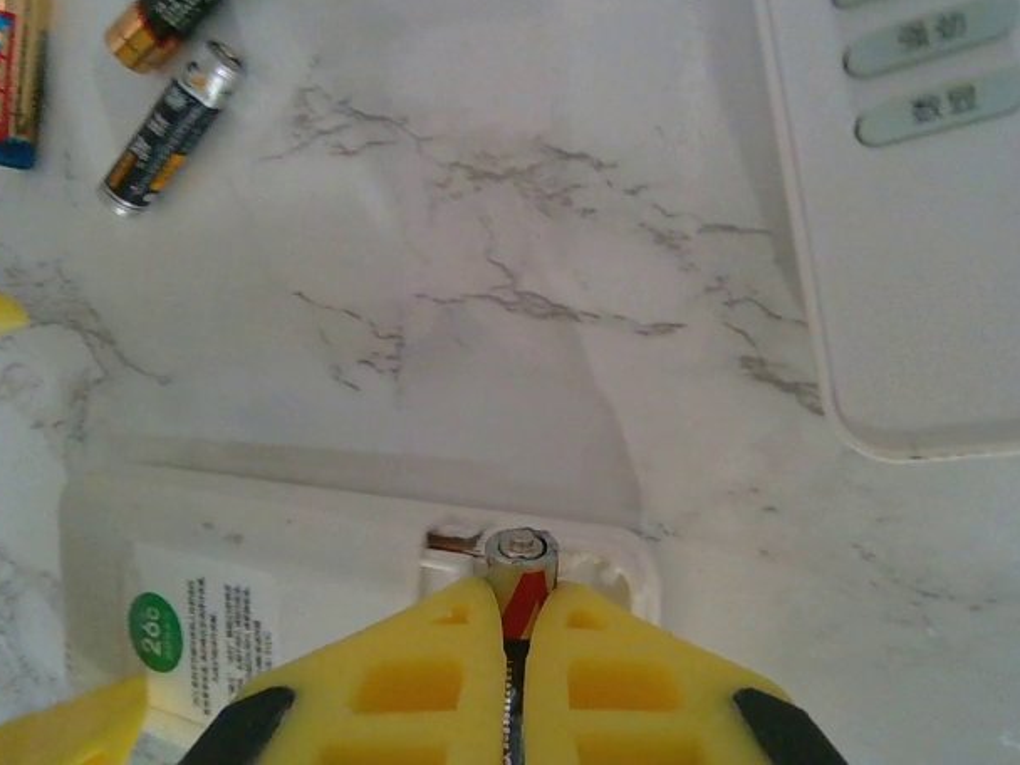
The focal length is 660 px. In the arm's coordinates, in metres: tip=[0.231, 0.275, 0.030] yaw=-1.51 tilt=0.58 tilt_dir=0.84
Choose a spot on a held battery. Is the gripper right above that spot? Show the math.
Held battery: pixel (522, 586)
Where the gripper would land: (556, 588)
Offset right in the image ≈ 0.004 m
Offset up in the image ≈ 0.008 m
Image right, in the arm's axes = (cos(yaw), sin(yaw)) = (cos(-1.51), sin(-1.51)) = (0.061, -0.998)
Image up, in the arm's axes = (-sin(yaw), cos(yaw)) = (0.998, 0.061)
Move = offset right × image right + offset up × image up = 0.004 × (0.061, -0.998) + 0.008 × (0.998, 0.061) = (0.008, -0.004) m
Goal = tip + move = (0.231, 0.275) + (0.008, -0.004) = (0.239, 0.271) m
Distance to move = √(0.008² + (-0.004)²) = 0.009 m
Lined up (within 0.02 m)? 0.009 < 0.02, so yes
